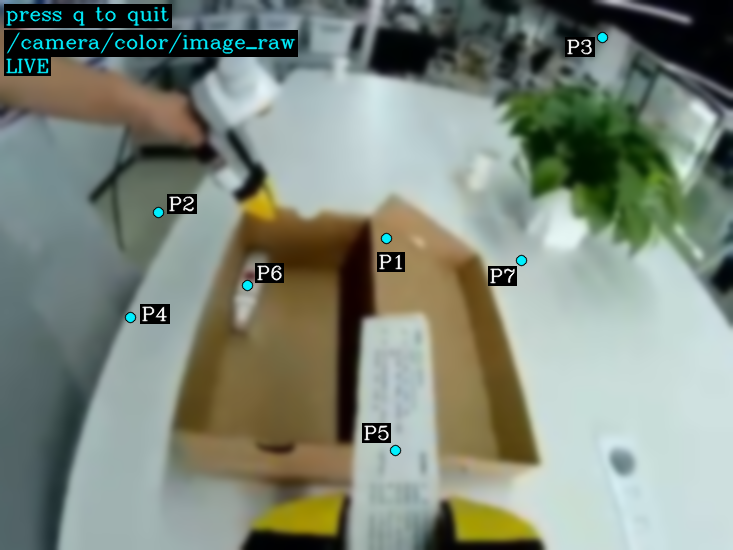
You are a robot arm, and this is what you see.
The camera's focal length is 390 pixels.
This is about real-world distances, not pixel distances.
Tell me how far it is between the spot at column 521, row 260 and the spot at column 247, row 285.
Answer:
Approximately 0.441 m.
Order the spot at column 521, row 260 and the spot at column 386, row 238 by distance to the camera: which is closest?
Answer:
The spot at column 386, row 238.
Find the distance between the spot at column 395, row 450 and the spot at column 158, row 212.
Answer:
Approximately 2.161 m.
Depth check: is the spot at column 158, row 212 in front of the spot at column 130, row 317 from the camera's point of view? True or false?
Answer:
False.
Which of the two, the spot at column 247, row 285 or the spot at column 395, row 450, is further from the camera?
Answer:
The spot at column 247, row 285.
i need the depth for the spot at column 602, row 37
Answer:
Approximately 4.579 m.
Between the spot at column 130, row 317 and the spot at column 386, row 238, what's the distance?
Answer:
Approximately 0.322 m.
